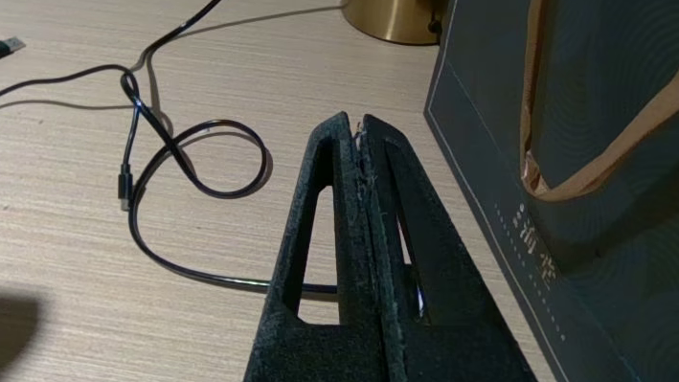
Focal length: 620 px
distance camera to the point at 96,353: 12.3 in.
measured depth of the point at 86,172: 15.8 in.
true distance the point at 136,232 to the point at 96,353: 3.2 in.
